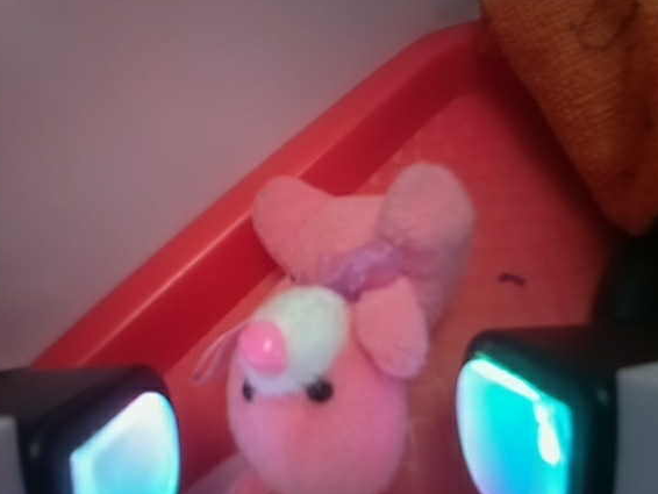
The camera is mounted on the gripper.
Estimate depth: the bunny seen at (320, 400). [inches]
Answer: 2.3 in
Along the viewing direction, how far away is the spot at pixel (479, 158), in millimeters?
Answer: 118 mm
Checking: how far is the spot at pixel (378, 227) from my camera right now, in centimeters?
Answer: 6.6 cm
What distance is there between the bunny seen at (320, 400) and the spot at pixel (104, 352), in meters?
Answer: 0.054 m
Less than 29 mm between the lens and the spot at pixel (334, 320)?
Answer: No
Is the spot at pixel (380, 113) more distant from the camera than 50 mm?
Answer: Yes
